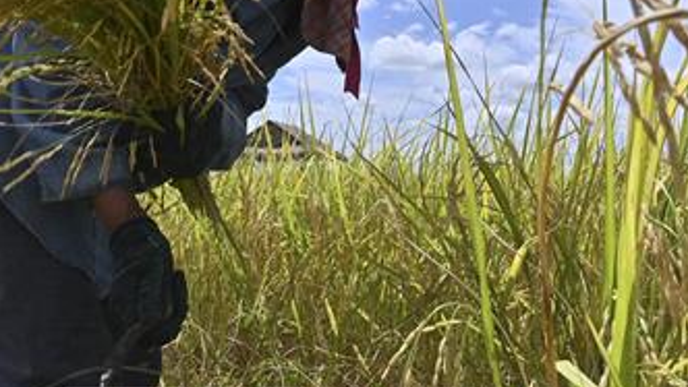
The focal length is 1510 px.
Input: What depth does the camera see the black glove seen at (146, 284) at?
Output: 185 cm.
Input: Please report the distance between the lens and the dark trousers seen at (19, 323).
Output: 197 cm.
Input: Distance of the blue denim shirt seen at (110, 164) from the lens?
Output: 180 cm.
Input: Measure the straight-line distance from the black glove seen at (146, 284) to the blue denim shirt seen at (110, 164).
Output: 16 cm.
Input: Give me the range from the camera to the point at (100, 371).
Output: 200 cm.
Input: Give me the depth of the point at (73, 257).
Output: 194 cm.
